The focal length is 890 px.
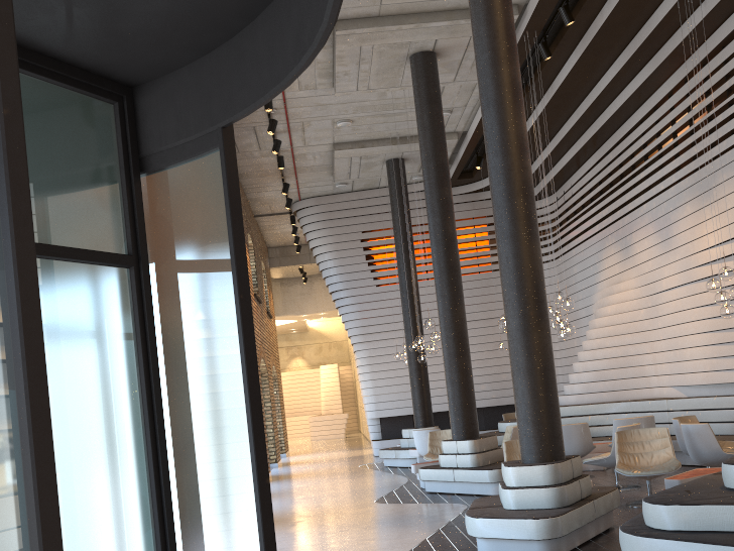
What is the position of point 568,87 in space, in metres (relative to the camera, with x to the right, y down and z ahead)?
(3.06, -2.84, 13.85)

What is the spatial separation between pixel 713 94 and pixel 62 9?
10252 millimetres

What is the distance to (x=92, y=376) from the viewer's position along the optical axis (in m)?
3.15

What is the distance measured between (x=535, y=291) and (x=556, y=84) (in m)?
7.18

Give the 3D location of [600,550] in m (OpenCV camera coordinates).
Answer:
(1.87, 2.20, 6.95)

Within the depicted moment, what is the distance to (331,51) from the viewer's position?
1246 centimetres

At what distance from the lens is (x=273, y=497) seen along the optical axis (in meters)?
13.8

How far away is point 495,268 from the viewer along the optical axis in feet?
66.2

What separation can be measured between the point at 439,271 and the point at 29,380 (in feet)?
36.7

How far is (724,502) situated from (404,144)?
12.3 meters

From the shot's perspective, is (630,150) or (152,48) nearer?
(152,48)

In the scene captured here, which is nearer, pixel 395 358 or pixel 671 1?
pixel 671 1

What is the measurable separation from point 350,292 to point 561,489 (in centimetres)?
1383

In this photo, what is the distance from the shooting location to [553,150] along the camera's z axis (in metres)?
16.8

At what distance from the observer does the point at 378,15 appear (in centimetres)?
1148

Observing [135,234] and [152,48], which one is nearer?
[152,48]

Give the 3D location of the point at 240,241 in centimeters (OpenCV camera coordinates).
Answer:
(-46, -12, 326)

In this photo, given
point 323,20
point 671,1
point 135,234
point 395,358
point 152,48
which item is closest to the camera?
point 323,20

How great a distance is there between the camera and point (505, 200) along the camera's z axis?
7.67 meters

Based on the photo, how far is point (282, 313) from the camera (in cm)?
3304

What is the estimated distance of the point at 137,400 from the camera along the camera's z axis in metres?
3.34

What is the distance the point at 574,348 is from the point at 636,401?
191 inches

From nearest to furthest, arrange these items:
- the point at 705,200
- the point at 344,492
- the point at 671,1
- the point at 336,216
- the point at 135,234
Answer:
the point at 135,234
the point at 671,1
the point at 705,200
the point at 344,492
the point at 336,216
